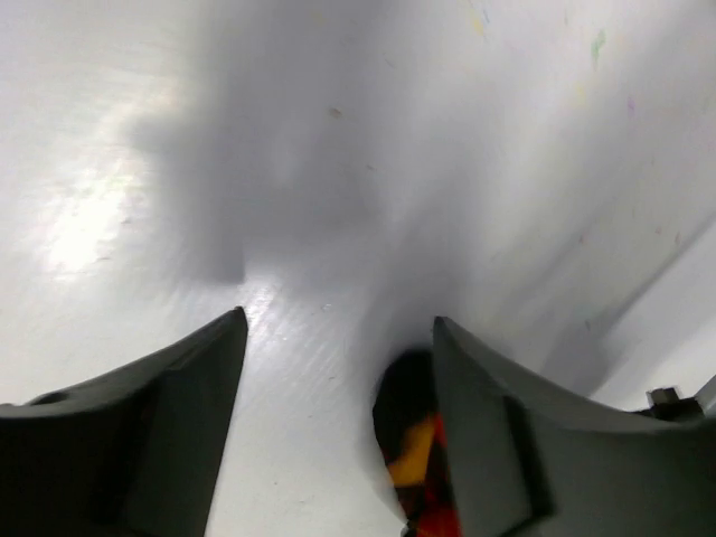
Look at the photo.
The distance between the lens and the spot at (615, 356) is 23 centimeters.
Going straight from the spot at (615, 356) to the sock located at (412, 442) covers 12 centimeters.
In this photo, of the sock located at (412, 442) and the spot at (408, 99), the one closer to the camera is the spot at (408, 99).
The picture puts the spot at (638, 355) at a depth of 24 centimeters.
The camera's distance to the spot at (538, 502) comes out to 6 centimeters.
